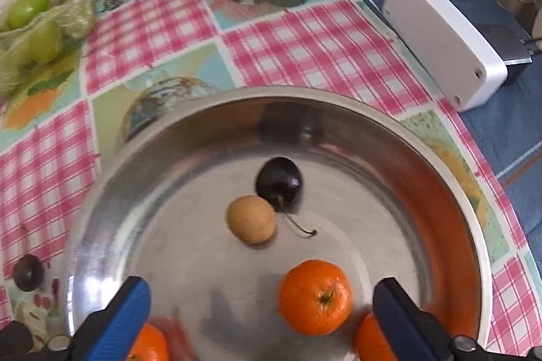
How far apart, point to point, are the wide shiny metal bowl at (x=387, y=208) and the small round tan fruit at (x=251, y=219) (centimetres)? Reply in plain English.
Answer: Straight-line distance, the wide shiny metal bowl at (x=387, y=208) to the small round tan fruit at (x=251, y=219): 8.0 cm.
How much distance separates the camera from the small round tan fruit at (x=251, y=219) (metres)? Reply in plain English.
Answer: The camera is separated from the small round tan fruit at (x=251, y=219) by 0.157 m.
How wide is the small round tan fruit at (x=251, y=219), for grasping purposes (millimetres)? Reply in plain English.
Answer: Side to side, the width of the small round tan fruit at (x=251, y=219) is about 28 mm.
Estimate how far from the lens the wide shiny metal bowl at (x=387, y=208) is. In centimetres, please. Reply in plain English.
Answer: The wide shiny metal bowl at (x=387, y=208) lies at roughly 16.9 cm from the camera.
